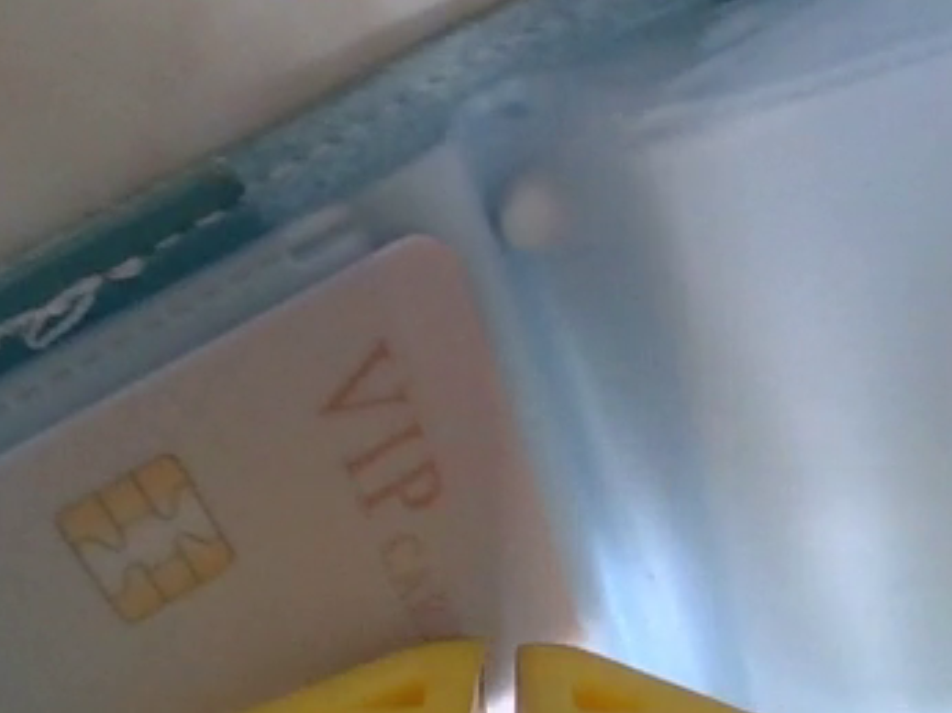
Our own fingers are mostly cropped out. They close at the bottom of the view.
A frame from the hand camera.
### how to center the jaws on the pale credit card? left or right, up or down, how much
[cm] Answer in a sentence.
Getting the TCP in line with the pale credit card takes 2.6 centimetres to the left and 2.1 centimetres up.

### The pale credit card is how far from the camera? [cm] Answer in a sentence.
Measured from the camera, the pale credit card is 7.5 centimetres away.

